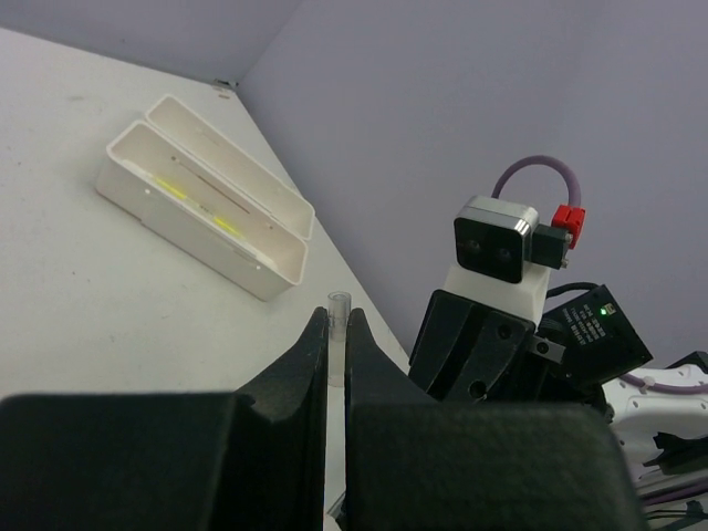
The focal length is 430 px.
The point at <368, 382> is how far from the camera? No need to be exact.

9 centimeters

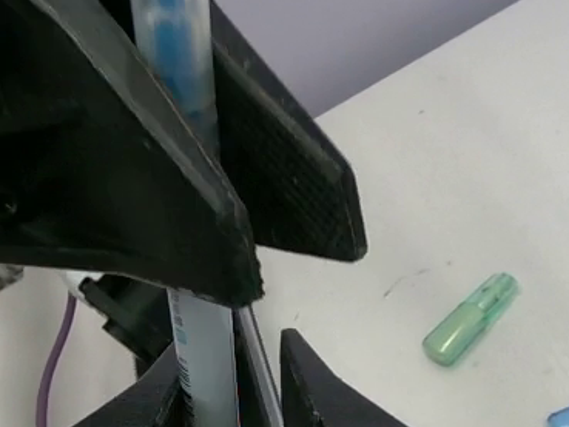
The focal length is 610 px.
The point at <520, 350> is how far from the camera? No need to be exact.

43 centimeters

